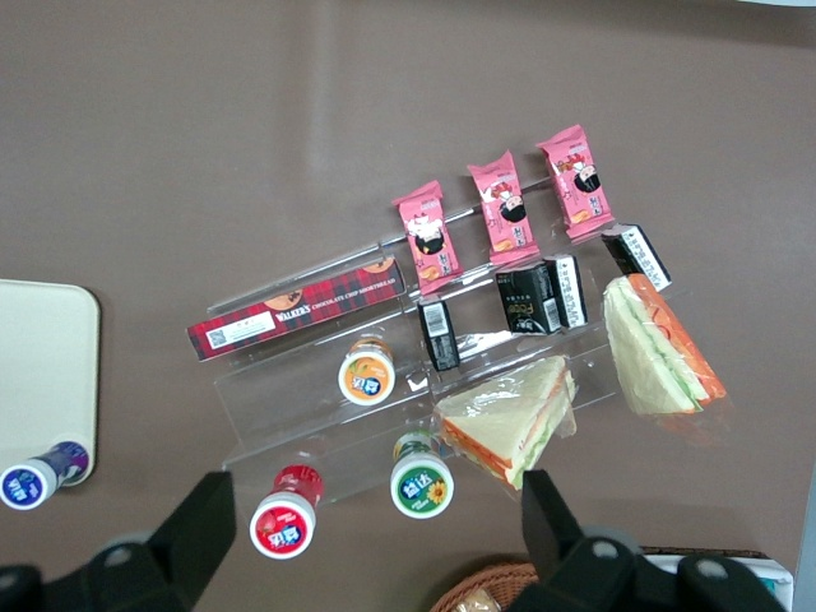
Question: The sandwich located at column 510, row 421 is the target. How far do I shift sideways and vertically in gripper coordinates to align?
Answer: The gripper should go 0.092m right and 0.081m down.

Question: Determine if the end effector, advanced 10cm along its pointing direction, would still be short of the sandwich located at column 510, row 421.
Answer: yes

